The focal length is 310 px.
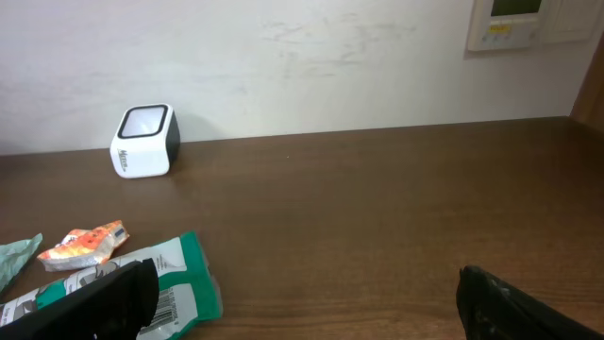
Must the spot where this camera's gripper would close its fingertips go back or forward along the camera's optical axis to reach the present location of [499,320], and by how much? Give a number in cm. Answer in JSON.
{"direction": "back", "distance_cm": 2.0}

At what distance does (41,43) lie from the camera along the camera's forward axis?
53.5 centimetres

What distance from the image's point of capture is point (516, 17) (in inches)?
20.16

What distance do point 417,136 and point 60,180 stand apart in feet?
2.134

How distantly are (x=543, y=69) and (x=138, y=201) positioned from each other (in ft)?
2.450

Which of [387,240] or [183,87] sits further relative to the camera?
[183,87]

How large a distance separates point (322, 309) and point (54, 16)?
628 mm

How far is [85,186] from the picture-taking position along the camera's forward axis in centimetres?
50.3

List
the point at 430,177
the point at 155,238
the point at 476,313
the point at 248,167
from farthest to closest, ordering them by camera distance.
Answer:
the point at 248,167 → the point at 430,177 → the point at 155,238 → the point at 476,313

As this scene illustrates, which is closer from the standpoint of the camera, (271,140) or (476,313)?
(476,313)

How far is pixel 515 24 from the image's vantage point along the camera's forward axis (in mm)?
518

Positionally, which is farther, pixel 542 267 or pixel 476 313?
pixel 542 267

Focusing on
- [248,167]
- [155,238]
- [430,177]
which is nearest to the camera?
[155,238]

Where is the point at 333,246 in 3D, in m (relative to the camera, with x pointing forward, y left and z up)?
(0.346, -0.039, -0.087)

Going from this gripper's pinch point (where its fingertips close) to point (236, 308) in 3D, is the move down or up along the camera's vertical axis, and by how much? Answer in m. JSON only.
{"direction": "down", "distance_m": 0.095}

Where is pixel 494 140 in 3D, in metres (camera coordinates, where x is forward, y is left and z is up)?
(0.552, -0.354, 0.052)

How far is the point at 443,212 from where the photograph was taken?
0.384 meters

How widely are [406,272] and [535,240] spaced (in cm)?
15.7

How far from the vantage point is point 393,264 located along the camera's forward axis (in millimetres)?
317

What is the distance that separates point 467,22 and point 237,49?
1.327ft

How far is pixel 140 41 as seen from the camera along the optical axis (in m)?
0.535

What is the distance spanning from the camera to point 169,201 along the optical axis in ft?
1.476

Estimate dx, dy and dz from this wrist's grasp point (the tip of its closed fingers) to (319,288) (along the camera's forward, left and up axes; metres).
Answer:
(0.202, -0.020, -0.081)

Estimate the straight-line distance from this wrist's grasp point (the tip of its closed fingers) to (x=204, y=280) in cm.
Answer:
23.4

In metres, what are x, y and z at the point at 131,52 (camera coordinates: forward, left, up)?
(0.544, 0.300, 0.209)

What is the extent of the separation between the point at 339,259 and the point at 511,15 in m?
0.508

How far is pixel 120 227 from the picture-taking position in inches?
13.89
